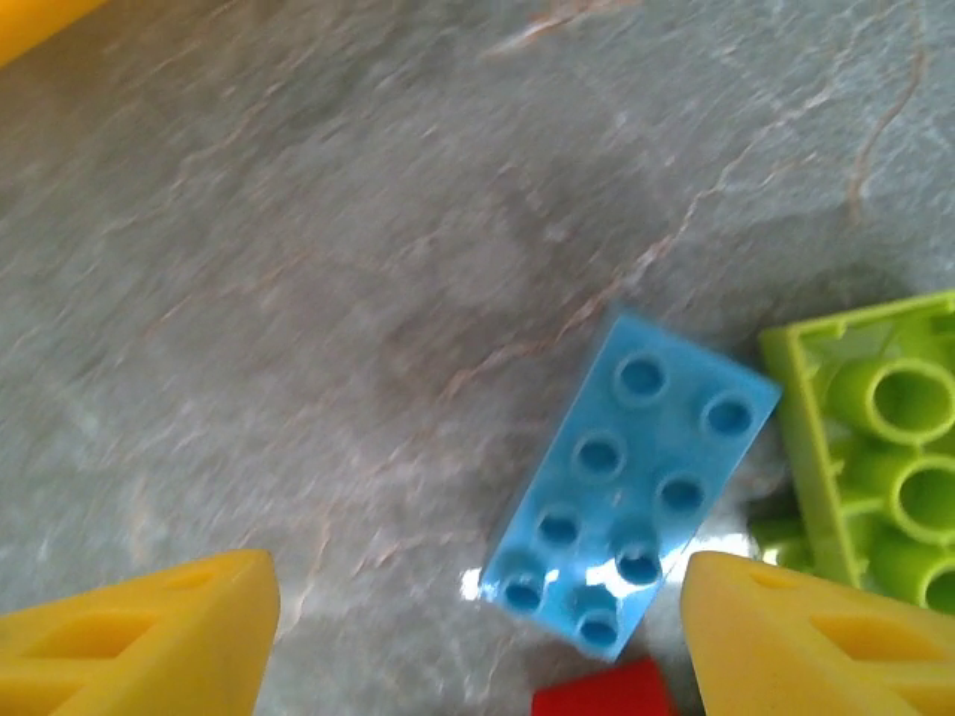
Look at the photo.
<question>Would a small leftward shift of the gripper, as seen by the wrist camera, take it away from or toward the lime brick near 881,448?</question>
<answer>Away from.</answer>
<question>If a text caption were centered exactly between the lime brick near 881,448 and the light blue brick near 634,478, on which side of the caption would the light blue brick near 634,478 be: left or right?</question>
<answer>Left.</answer>
<question>Which way must the camera pan, right or left, for the light blue brick near 634,478 to leave the frame without ever passing the middle?</question>
<answer>Left.</answer>
<question>If this photo were turned upside down, which would then appear higher in it: the lime brick near 881,448 or the red brick near 605,694?</question>
<answer>The red brick.</answer>
<question>If the photo is rotated 90 degrees clockwise, which ends up farther right: the red brick near 605,694 or the light blue brick near 634,478?</question>
<answer>The light blue brick.</answer>
